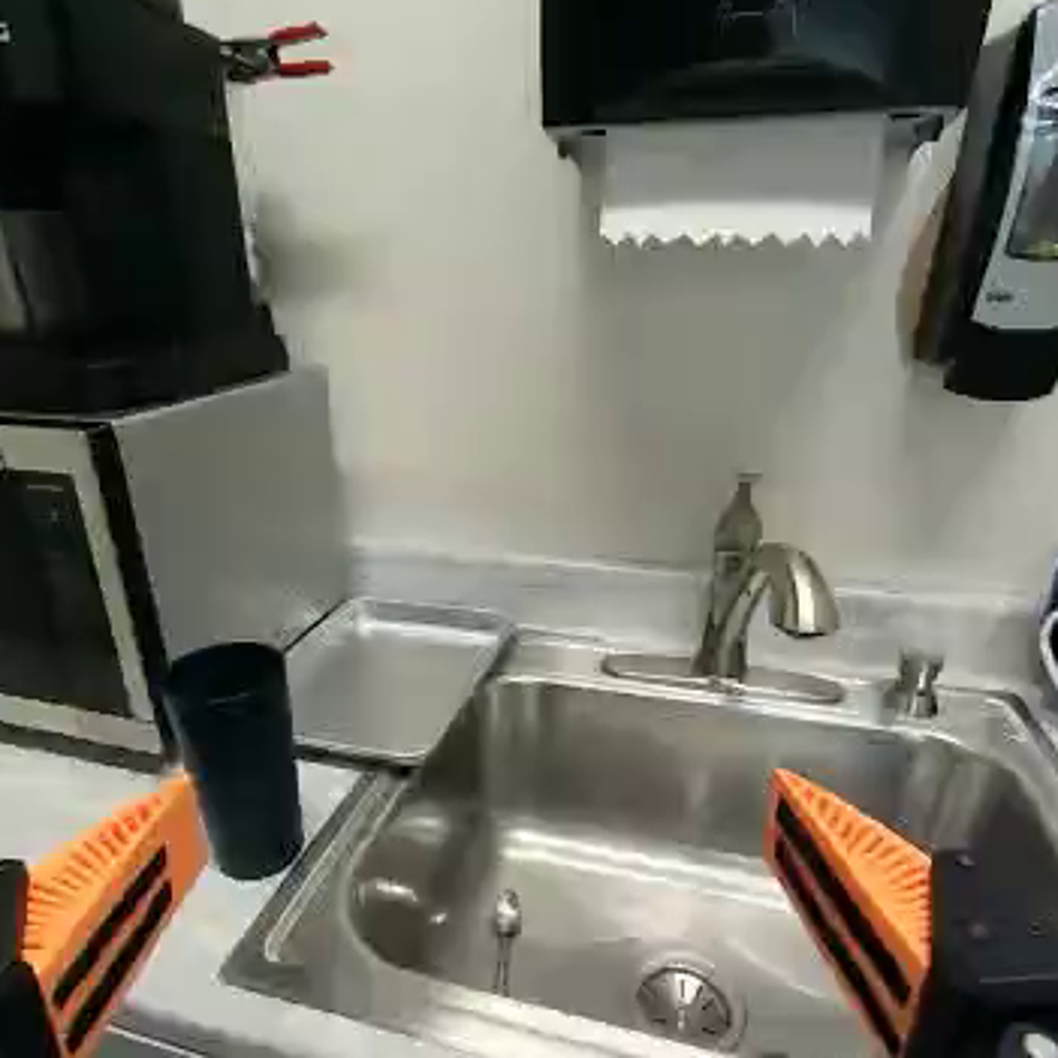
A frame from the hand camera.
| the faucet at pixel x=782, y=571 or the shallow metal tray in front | The faucet. |
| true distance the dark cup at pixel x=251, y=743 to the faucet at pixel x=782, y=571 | 0.432 m. |
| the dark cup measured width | 0.073 m. |
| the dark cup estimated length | 0.178 m. |
